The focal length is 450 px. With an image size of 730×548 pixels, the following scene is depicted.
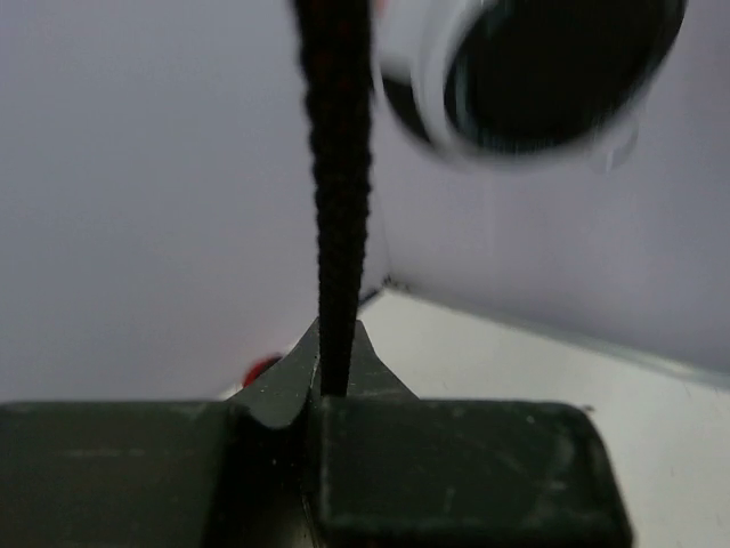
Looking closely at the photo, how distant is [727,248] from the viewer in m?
0.538

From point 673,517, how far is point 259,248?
2.029 ft

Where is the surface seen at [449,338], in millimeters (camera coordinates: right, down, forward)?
(147, 94, 703)

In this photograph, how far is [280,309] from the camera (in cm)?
79.1

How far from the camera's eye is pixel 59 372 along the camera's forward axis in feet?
1.829

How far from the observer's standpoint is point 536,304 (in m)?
0.756

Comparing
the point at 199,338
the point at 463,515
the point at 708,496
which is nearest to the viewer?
the point at 463,515

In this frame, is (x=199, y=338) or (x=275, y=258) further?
(x=275, y=258)

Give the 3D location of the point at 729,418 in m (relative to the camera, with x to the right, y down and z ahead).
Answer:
(0.416, 0.156, 0.495)

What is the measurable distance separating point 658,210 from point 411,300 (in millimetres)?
399

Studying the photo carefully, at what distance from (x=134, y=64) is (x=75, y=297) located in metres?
0.293

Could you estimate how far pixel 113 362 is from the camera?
603 mm

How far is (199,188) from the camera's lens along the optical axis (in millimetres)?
632

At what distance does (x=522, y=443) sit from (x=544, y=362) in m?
0.647

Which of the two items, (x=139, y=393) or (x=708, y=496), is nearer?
(x=708, y=496)

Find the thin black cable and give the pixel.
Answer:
(340, 171)

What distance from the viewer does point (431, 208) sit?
2.675 feet

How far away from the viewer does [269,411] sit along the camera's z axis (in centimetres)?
7.3
